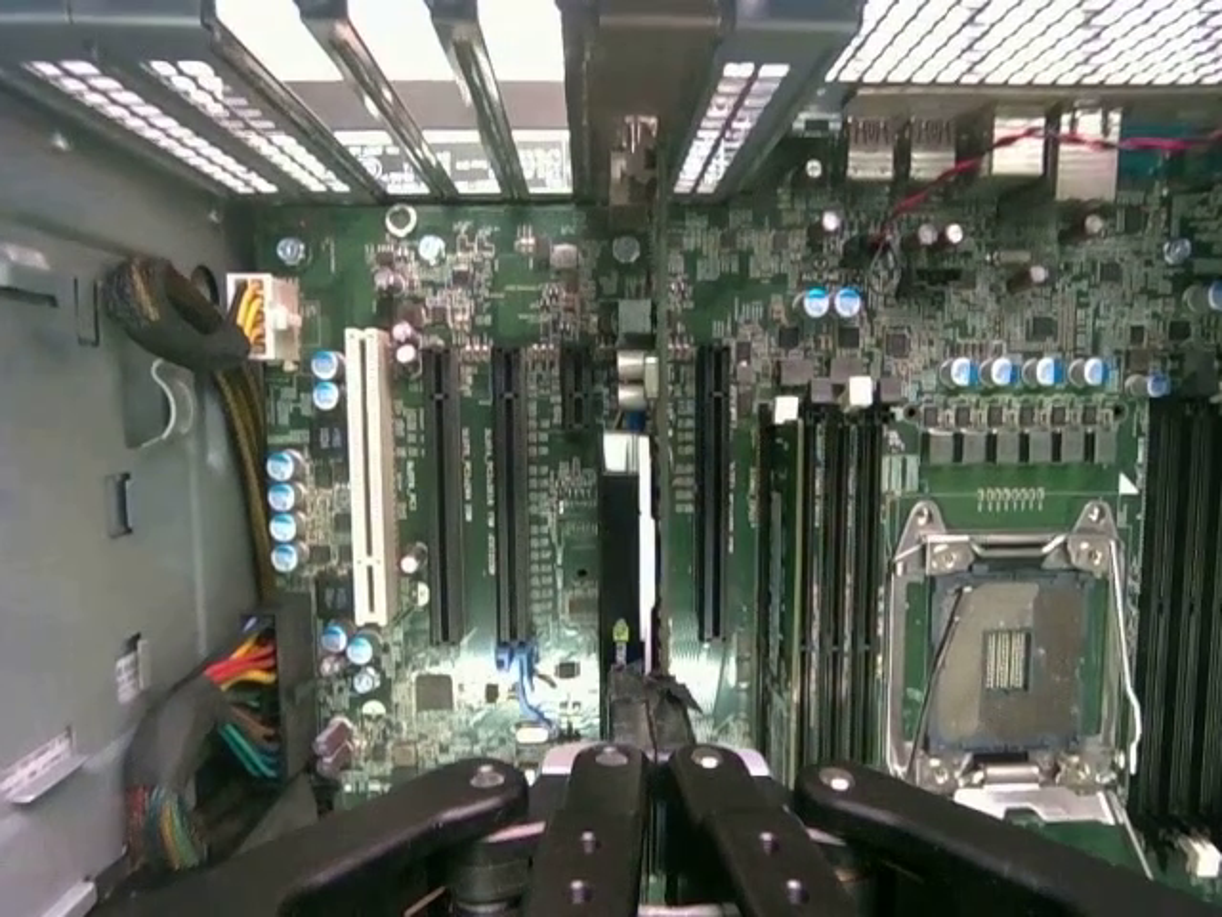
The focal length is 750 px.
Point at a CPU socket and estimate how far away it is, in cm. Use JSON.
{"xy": [1007, 658], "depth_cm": 23.8}
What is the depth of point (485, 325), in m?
0.23
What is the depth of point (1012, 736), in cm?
24.0
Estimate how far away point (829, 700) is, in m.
0.24
